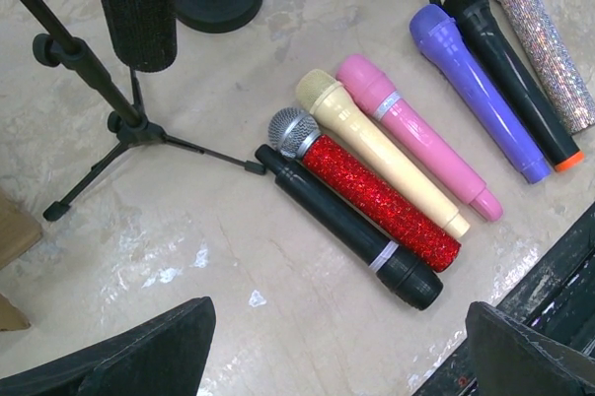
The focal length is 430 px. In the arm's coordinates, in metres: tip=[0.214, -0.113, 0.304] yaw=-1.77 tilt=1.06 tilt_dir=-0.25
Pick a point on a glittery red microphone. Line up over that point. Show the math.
Glittery red microphone: pixel (295, 137)
Where the gripper would land: (321, 325)
Gap right in the image ≈ -0.032 m
Gap up in the image ≈ 0.180 m
Image right, in the arm's axes = (cos(yaw), sin(yaw)) = (cos(-1.77), sin(-1.77)) = (-0.198, -0.980)
Image up, in the arm's axes = (-sin(yaw), cos(yaw)) = (0.980, -0.198)
Move = gap right × image right + gap up × image up = -0.032 × (-0.198, -0.980) + 0.180 × (0.980, -0.198) = (0.183, -0.004) m
Goal = tip + move = (0.214, -0.113) + (0.183, -0.004) = (0.397, -0.117) m
Length of the move = √(0.183² + (-0.004)²) = 0.183 m
Lined up before the move (within 0.02 m)? 0.183 ≥ 0.02, so no
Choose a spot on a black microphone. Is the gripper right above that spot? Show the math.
Black microphone: pixel (144, 25)
Where the gripper would land: (321, 325)
Gap right in the image ≈ -0.113 m
Gap up in the image ≈ 0.165 m
Image right, in the arm's axes = (cos(yaw), sin(yaw)) = (cos(-1.77), sin(-1.77)) = (-0.198, -0.980)
Image up, in the arm's axes = (-sin(yaw), cos(yaw)) = (0.980, -0.198)
Move = gap right × image right + gap up × image up = -0.113 × (-0.198, -0.980) + 0.165 × (0.980, -0.198) = (0.184, 0.078) m
Goal = tip + move = (0.214, -0.113) + (0.184, 0.078) = (0.398, -0.035) m
Length of the move = √(0.184² + 0.078²) = 0.200 m
Lined up (within 0.02 m)? 0.200 ≥ 0.02, so no
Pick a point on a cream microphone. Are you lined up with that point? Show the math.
Cream microphone: pixel (325, 99)
Where the gripper would land: (321, 325)
Gap right in the image ≈ -0.005 m
Gap up in the image ≈ 0.225 m
Image right, in the arm's axes = (cos(yaw), sin(yaw)) = (cos(-1.77), sin(-1.77)) = (-0.198, -0.980)
Image up, in the arm's axes = (-sin(yaw), cos(yaw)) = (0.980, -0.198)
Move = gap right × image right + gap up × image up = -0.005 × (-0.198, -0.980) + 0.225 × (0.980, -0.198) = (0.221, -0.040) m
Goal = tip + move = (0.214, -0.113) + (0.221, -0.040) = (0.435, -0.153) m
Length of the move = √(0.221² + (-0.040)²) = 0.225 m
Lined up (within 0.02 m)? 0.225 ≥ 0.02, so no
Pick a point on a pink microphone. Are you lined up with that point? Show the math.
Pink microphone: pixel (374, 93)
Where the gripper would land: (321, 325)
Gap right in the image ≈ 0.048 m
Gap up in the image ≈ 0.239 m
Image right, in the arm's axes = (cos(yaw), sin(yaw)) = (cos(-1.77), sin(-1.77)) = (-0.198, -0.980)
Image up, in the arm's axes = (-sin(yaw), cos(yaw)) = (0.980, -0.198)
Move = gap right × image right + gap up × image up = 0.048 × (-0.198, -0.980) + 0.239 × (0.980, -0.198) = (0.225, -0.094) m
Goal = tip + move = (0.214, -0.113) + (0.225, -0.094) = (0.439, -0.207) m
Length of the move = √(0.225² + (-0.094)²) = 0.244 m
Lined up (within 0.02 m)? 0.244 ≥ 0.02, so no
